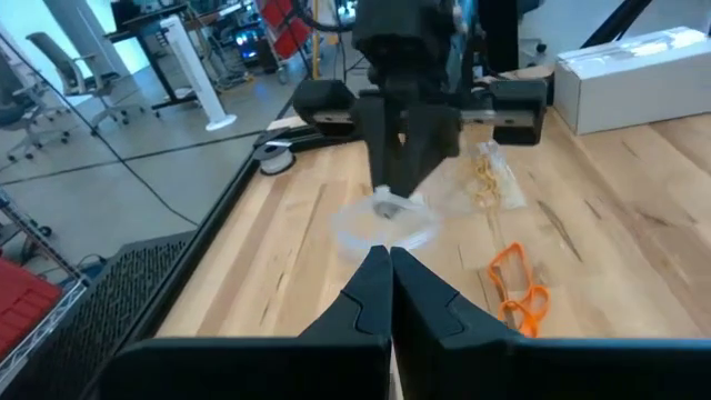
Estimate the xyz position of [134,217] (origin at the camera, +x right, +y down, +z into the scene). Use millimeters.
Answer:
(-1470, 89, 2350)

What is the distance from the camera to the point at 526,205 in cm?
39.7

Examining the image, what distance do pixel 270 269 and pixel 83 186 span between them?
11.417ft

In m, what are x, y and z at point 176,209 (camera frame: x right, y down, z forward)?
(-1.157, 0.037, 2.273)

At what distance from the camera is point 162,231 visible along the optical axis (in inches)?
82.80

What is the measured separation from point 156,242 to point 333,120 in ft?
2.348

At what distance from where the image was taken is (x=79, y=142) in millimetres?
4278

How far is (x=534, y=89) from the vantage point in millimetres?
217

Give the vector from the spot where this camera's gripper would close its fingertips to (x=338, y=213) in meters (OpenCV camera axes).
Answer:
(-0.037, -0.006, 0.367)

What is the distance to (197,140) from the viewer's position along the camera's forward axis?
3255 millimetres

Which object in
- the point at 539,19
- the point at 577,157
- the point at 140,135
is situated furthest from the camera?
the point at 140,135

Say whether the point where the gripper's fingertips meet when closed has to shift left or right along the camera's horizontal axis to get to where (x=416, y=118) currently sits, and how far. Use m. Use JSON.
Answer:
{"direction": "right", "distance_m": 0.029}

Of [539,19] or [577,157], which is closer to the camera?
[577,157]

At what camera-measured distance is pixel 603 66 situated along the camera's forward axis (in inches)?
17.55

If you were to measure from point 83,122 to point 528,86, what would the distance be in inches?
218.51

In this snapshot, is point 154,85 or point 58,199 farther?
point 154,85

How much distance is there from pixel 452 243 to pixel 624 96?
0.296 metres

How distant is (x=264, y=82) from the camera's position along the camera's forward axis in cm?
428.5

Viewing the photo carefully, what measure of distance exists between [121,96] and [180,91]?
1.157 metres

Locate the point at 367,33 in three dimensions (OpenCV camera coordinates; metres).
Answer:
(0.005, -0.107, 0.227)

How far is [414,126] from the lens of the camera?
9.64 inches

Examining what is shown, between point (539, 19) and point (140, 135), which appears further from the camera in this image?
point (140, 135)

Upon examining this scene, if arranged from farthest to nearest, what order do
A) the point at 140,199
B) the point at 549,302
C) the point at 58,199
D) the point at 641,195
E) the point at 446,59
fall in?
the point at 58,199 > the point at 140,199 > the point at 641,195 > the point at 549,302 > the point at 446,59

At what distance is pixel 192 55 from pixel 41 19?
8.026ft

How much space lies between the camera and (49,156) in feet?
13.622

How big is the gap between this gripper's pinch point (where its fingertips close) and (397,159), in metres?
0.162

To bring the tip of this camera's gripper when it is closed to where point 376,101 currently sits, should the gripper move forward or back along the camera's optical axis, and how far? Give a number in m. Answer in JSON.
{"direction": "forward", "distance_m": 0.149}
